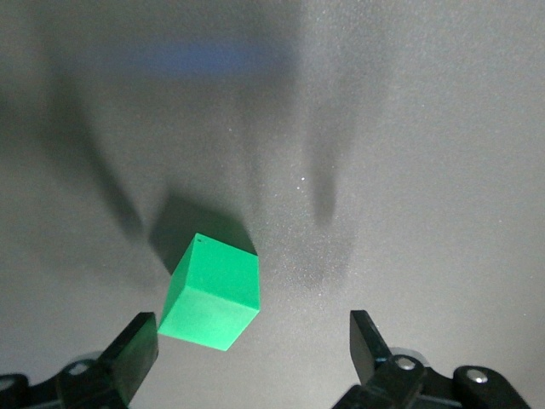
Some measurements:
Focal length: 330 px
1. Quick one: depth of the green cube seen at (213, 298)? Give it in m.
around 0.132 m
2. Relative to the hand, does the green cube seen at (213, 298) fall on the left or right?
left
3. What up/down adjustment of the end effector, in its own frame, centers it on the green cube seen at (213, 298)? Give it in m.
up 0.029 m
